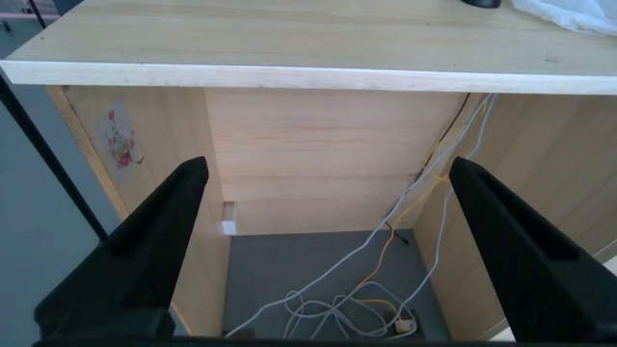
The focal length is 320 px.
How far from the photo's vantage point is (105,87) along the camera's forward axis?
1.029ft

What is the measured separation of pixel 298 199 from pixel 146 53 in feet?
2.954

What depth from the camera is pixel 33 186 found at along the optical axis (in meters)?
1.297

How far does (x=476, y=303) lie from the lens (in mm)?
955

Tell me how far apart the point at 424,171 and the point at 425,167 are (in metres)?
0.016

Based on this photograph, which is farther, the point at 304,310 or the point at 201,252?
the point at 304,310

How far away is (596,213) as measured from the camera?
0.609 m

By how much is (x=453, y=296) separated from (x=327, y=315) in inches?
16.63

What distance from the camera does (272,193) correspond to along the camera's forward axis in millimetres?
1085

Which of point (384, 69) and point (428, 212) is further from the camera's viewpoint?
point (428, 212)

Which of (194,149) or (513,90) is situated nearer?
(513,90)

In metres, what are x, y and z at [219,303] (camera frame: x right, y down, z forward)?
(-0.279, 0.375, 0.989)

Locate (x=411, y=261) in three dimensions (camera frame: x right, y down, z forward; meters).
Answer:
(0.388, 0.310, 1.241)

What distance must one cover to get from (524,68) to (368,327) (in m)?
1.000

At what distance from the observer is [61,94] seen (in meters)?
0.254

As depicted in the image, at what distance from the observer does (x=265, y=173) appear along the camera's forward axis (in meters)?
1.015

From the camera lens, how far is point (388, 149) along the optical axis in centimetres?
99.8

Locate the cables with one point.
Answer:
[348,299]
